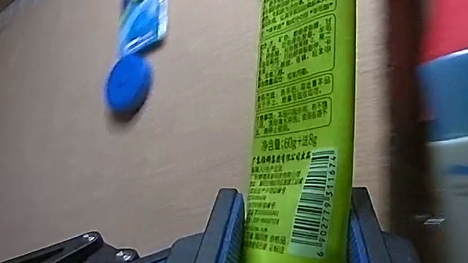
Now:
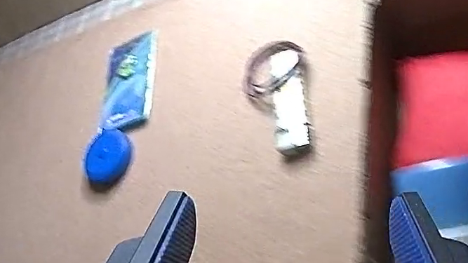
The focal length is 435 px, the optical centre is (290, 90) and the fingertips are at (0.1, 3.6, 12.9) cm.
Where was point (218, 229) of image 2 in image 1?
[243, 142]
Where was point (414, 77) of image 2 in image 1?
out of view
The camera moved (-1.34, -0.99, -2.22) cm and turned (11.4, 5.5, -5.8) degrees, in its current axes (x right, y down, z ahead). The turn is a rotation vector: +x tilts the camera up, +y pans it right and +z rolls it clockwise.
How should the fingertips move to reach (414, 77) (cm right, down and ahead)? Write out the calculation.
Same point in image 1: out of view, so can't triangulate
Depth by eye: about 23.9 cm
Right of the camera: about 7.0 cm
Down from the camera: about -0.7 cm
Offset = (right, down, depth) - fingertips = (7.0, -0.7, 23.9) - (0.1, 3.6, 12.9) = (6.9, -4.3, 11.0) cm
Between the fingers? no
